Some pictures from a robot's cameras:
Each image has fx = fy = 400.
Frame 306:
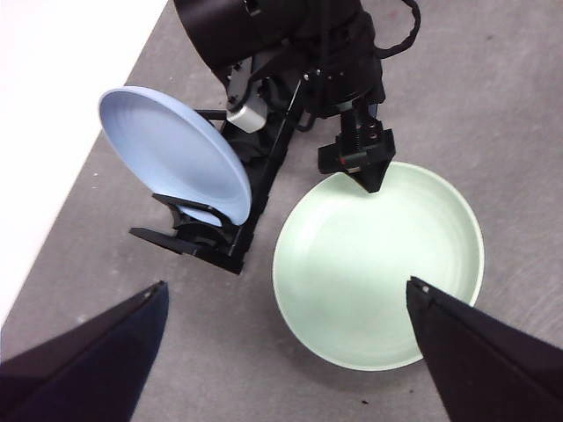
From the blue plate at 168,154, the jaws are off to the right as seen in the photo.
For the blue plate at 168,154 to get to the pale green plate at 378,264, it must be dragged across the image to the right.
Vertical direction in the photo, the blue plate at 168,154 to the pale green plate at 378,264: down.
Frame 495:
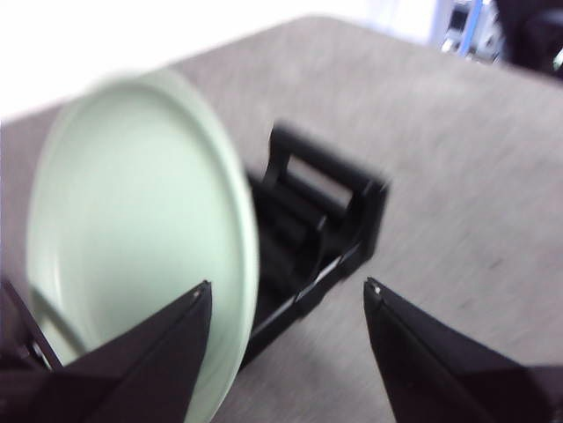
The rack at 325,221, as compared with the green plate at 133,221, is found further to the right in the image.
